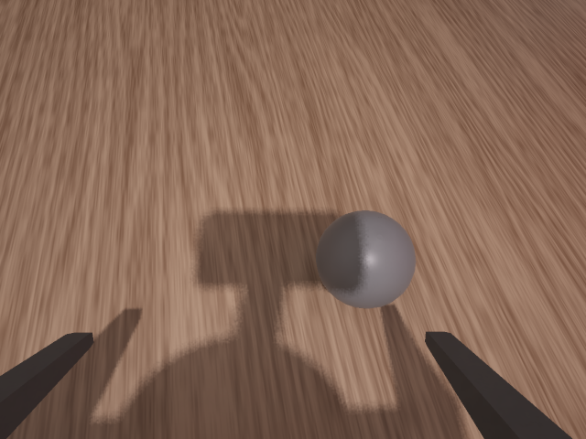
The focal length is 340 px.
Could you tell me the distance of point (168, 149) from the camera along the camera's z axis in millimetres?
195

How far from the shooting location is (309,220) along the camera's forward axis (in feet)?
0.591

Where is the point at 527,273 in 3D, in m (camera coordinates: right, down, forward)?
(0.124, 0.028, 0.177)

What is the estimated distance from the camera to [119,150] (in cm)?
19.1

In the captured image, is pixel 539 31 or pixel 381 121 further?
pixel 539 31

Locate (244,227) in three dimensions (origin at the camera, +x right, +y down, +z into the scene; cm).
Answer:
(-2.5, 0.4, 17.5)

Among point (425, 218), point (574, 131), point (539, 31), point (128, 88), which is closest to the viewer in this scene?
point (425, 218)

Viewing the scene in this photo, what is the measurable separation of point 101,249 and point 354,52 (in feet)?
0.726

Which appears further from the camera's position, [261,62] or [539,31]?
[539,31]

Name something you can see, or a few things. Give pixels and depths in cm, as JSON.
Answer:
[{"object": "ball", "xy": [365, 259], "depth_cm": 12.7}]

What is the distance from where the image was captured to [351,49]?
25.9 cm

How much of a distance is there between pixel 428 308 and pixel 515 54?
0.799ft

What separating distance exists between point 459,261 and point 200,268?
133 mm

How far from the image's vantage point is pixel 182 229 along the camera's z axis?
171 mm

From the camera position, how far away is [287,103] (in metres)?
0.223

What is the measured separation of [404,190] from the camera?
196 mm

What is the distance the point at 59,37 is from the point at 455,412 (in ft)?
1.061

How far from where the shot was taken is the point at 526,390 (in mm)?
148
